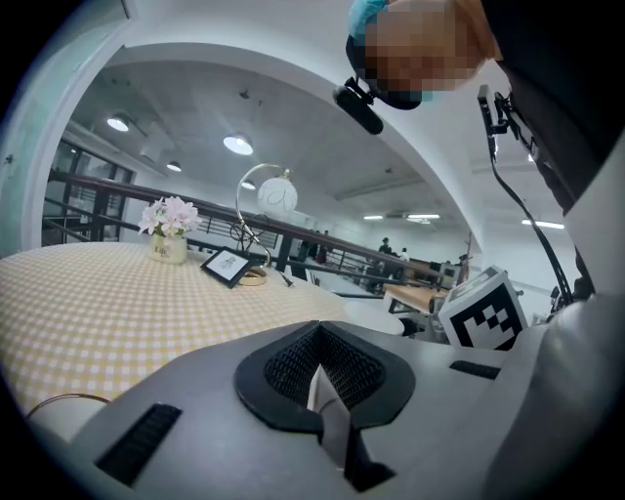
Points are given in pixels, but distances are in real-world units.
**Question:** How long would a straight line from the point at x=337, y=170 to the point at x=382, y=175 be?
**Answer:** approx. 1151 mm

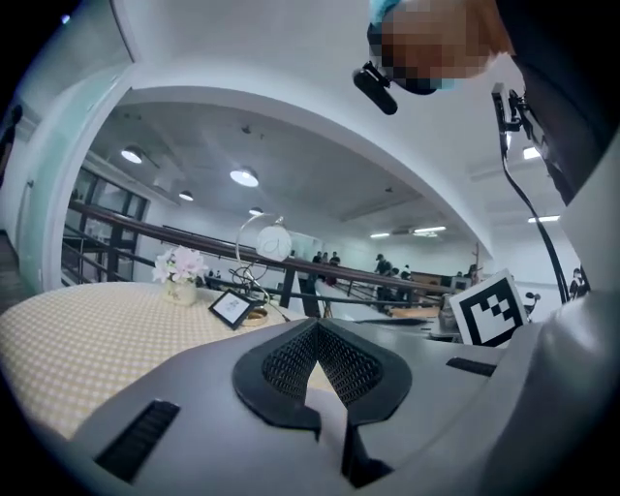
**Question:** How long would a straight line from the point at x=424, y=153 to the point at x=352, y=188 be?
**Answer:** approx. 2189 mm

